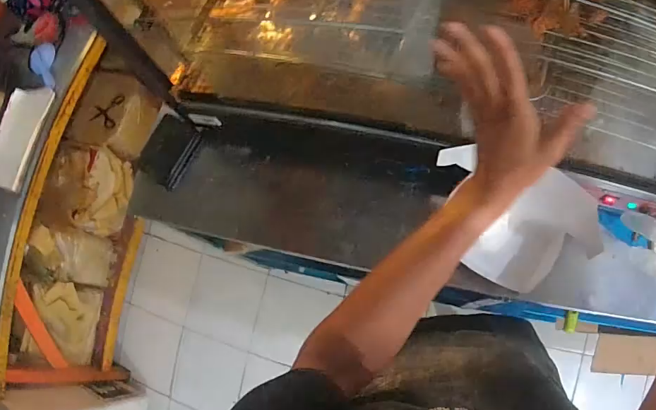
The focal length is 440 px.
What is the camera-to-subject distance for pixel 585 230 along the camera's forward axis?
514mm

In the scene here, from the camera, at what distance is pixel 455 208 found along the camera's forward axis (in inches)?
15.88

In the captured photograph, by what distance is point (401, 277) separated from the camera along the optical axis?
408mm

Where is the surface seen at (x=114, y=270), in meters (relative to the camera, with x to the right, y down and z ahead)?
(-0.850, 0.226, 1.540)

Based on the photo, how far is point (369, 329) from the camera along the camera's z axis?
1.324 ft

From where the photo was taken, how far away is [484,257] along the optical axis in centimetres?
65.6

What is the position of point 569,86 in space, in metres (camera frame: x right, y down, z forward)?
(0.359, -0.191, 0.576)

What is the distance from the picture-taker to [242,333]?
157.8 cm

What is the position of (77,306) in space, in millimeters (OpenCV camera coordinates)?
(-921, 320, 1338)

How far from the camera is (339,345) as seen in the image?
40.1cm

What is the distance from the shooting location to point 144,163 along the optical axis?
94.0 cm

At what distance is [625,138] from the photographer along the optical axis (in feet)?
1.72
